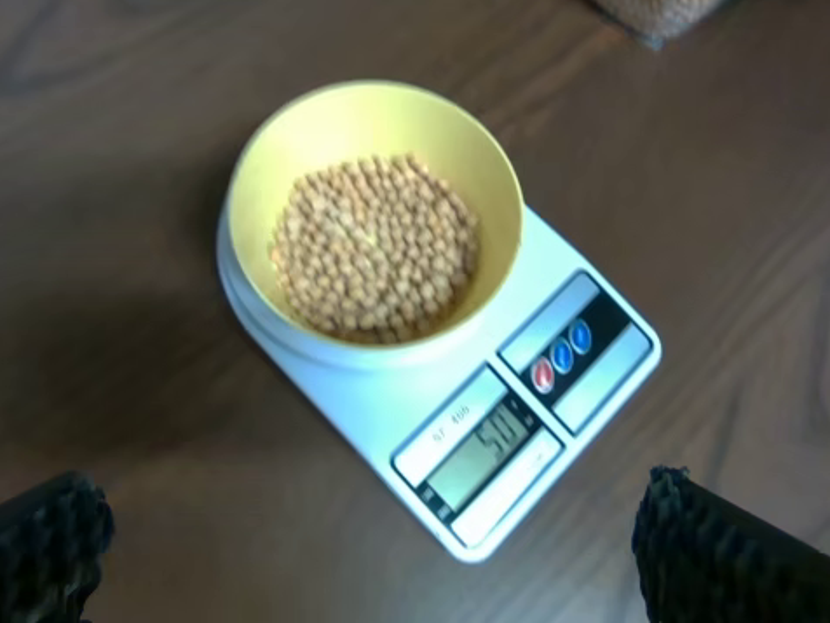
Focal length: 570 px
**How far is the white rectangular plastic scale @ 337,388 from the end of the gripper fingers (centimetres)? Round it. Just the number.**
18

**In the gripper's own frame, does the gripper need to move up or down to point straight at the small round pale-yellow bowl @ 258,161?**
up

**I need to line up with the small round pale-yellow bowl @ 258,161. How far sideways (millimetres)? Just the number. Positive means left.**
52

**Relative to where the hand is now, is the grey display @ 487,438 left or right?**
right

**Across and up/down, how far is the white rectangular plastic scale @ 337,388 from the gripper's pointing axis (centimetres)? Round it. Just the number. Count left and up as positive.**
2, -8

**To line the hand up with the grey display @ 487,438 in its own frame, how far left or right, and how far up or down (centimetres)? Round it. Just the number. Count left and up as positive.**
-5, -10

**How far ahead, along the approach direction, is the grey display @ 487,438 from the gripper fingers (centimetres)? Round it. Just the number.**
14

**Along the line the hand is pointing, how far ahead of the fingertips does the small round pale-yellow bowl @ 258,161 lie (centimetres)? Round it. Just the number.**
18

